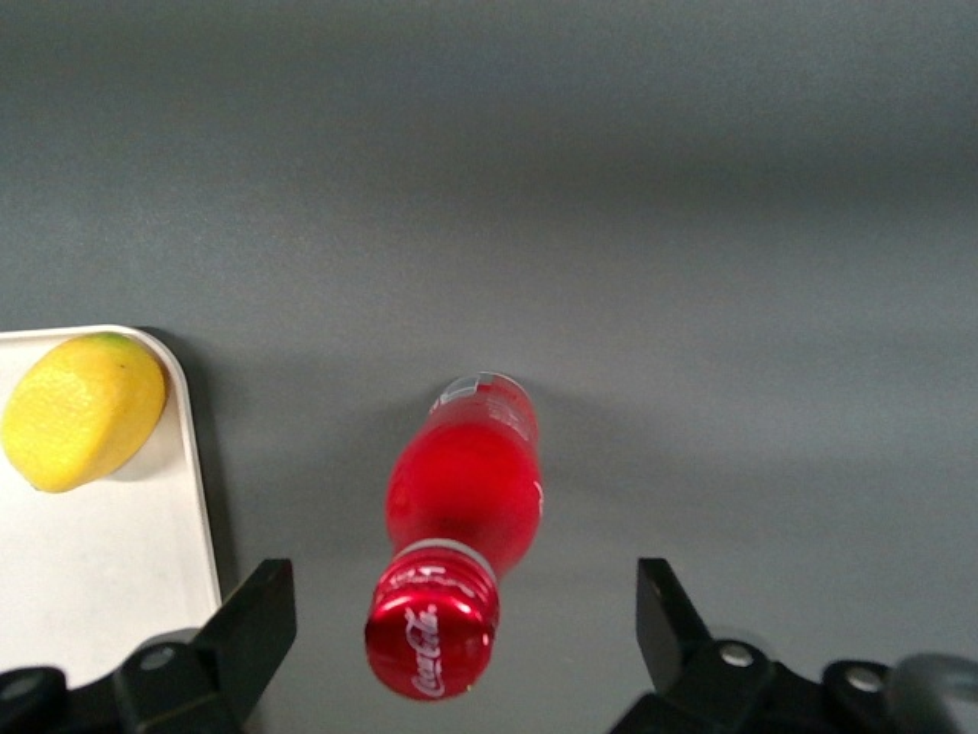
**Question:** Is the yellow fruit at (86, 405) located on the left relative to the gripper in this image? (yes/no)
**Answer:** yes

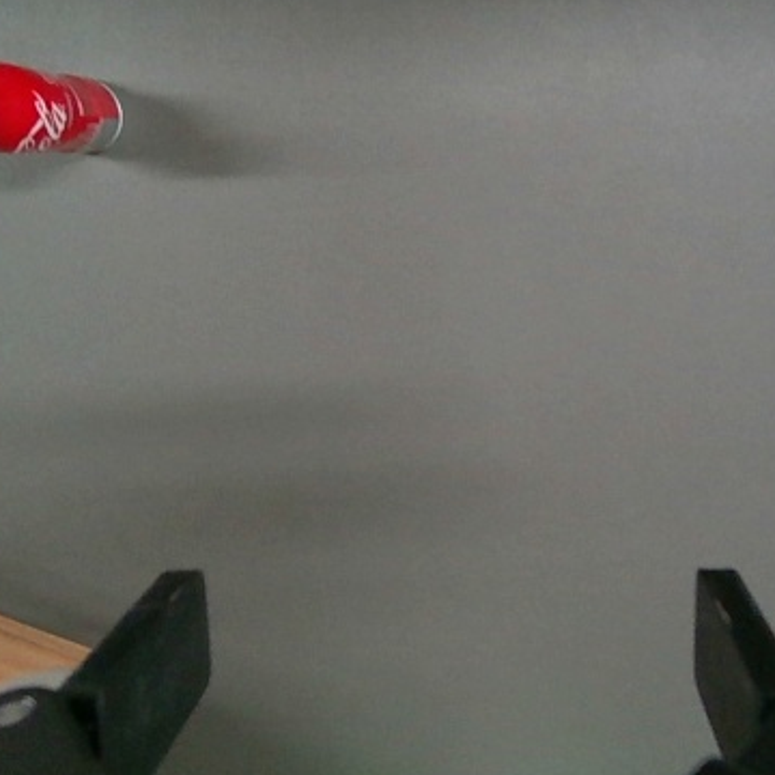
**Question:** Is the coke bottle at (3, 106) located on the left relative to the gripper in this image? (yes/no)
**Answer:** yes

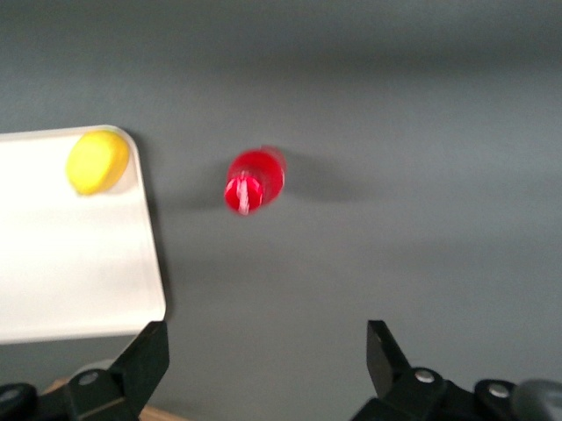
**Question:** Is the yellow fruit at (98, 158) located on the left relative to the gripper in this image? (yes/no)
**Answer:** yes

